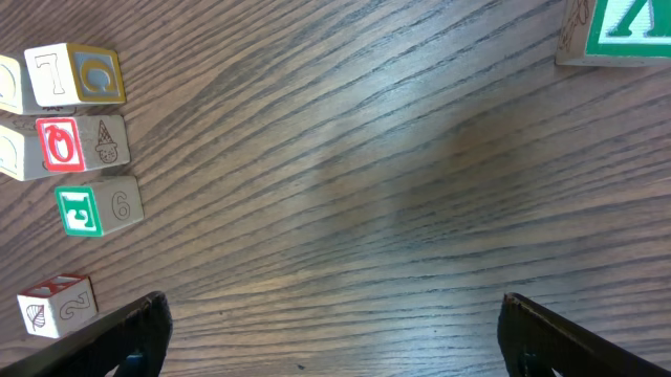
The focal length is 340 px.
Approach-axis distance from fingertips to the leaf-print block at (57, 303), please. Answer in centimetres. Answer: 10.0 cm
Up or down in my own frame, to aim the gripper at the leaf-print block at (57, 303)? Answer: Down
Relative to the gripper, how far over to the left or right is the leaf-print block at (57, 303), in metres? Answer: Left: 0.186 m
